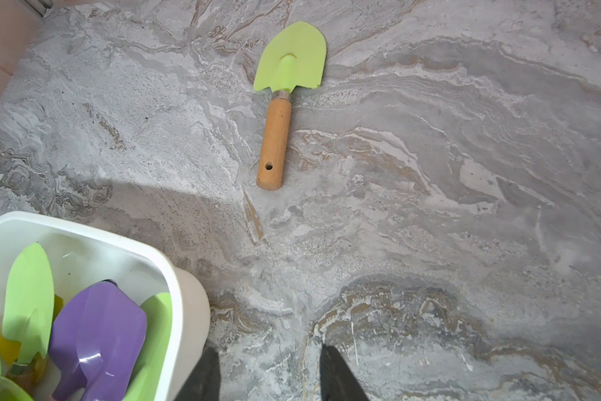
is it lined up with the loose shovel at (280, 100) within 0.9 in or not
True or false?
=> False
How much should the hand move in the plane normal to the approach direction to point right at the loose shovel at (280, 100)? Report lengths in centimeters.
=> Right 0.5 cm; up 5.2 cm
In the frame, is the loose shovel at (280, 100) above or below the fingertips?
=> Above
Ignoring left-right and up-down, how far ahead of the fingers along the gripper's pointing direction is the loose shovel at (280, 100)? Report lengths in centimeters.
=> 21.0 cm
